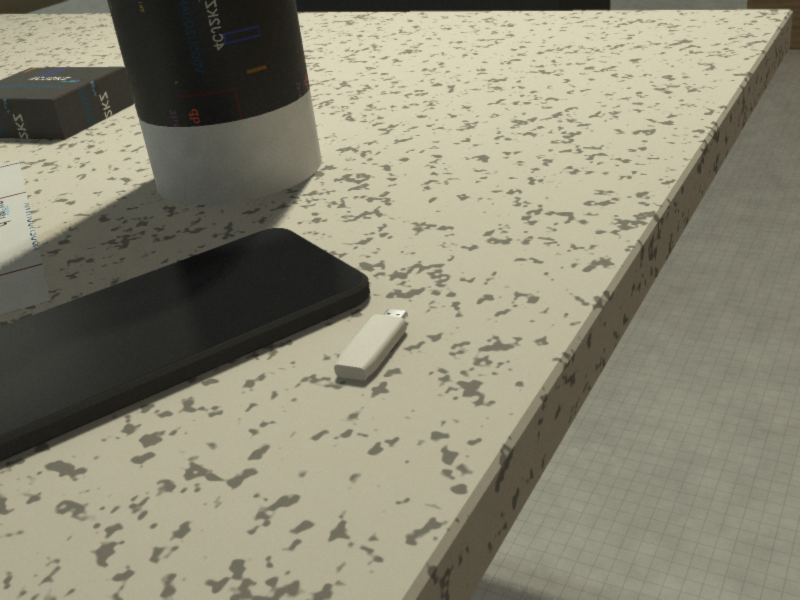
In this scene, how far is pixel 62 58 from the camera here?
2.581 ft

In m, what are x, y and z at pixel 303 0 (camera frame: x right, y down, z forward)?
(-0.173, -0.537, 1.631)

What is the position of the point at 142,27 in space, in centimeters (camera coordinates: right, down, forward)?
(-11.6, -12.3, 40.9)

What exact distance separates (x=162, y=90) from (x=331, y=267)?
13.8cm

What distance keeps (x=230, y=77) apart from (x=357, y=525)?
0.823ft

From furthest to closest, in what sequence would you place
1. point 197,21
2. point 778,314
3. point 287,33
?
point 778,314 → point 287,33 → point 197,21

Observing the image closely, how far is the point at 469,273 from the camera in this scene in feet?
1.155

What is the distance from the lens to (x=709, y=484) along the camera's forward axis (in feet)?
4.256

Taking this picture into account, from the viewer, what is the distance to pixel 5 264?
411 millimetres

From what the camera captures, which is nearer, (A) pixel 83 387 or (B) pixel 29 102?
(A) pixel 83 387

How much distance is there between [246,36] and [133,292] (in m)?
0.136

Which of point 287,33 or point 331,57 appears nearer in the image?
point 287,33

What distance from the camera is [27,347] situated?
324mm

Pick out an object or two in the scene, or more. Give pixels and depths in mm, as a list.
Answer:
- plug (371,345): 303 mm

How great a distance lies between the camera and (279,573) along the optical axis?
225 millimetres

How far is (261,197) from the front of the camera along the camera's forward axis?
44.7cm

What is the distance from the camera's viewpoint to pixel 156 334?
322 millimetres

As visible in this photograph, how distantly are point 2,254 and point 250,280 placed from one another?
0.480 feet
